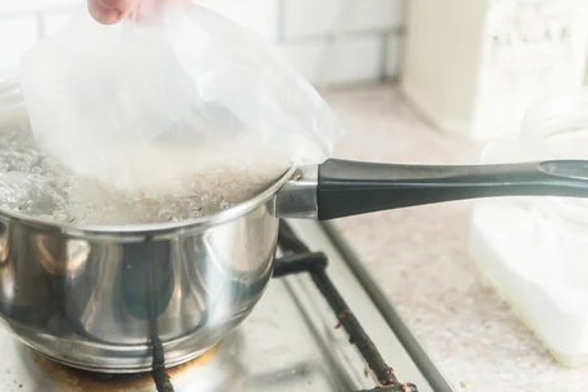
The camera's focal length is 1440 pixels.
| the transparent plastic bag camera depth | 68.9 cm. |
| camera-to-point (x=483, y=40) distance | 90.0 cm. |
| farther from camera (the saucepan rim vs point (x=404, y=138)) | Point (x=404, y=138). |
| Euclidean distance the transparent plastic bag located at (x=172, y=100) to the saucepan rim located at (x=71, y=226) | 9.4 cm. |
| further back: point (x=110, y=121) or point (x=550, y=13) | Point (x=550, y=13). |
